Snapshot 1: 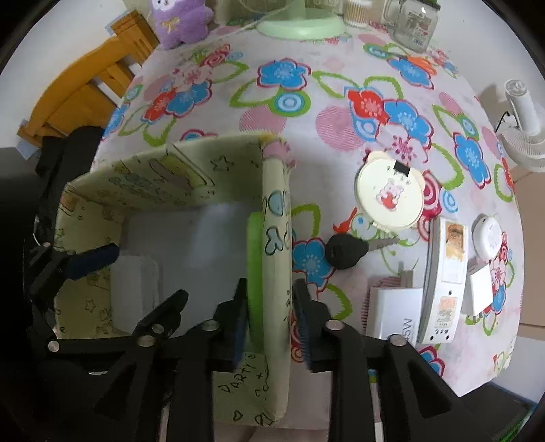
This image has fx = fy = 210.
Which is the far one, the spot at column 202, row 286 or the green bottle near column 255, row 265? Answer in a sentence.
The spot at column 202, row 286 is the farther one.
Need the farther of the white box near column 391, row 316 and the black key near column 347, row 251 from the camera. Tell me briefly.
The black key, by depth.
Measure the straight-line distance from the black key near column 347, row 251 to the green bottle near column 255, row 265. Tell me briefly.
Estimated: 10.1 cm.
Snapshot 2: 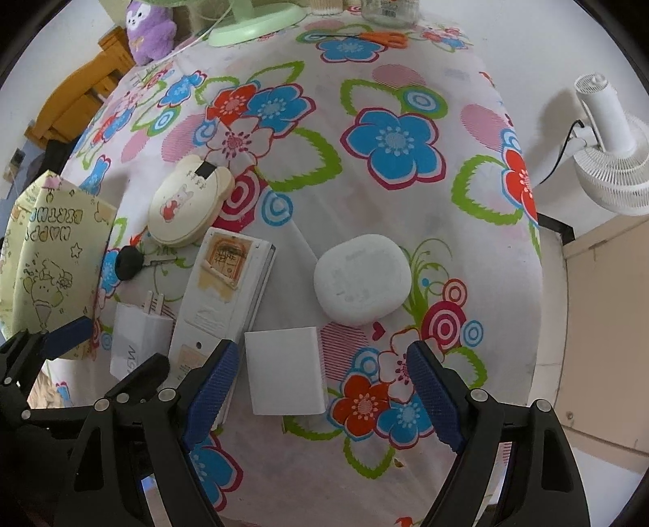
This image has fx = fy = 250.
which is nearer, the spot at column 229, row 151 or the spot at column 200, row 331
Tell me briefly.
Going with the spot at column 200, row 331.
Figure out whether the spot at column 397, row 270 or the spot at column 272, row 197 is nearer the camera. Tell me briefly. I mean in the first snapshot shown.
Should be the spot at column 272, row 197.
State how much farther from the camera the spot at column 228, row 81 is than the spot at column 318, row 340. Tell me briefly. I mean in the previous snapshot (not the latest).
16.6 cm behind.
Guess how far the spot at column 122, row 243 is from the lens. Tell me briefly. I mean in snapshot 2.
About 17.5 cm from the camera.
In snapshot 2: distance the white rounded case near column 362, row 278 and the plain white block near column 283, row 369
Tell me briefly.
Roughly 6.2 cm.
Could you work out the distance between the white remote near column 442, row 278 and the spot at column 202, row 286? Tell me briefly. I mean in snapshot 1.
22.1 cm or so.
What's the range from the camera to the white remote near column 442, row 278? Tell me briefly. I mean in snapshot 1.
13.9 cm from the camera.
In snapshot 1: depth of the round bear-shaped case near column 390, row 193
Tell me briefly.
Depth: 17.1 cm.
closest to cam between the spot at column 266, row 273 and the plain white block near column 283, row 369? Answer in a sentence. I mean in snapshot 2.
That would be the plain white block near column 283, row 369.
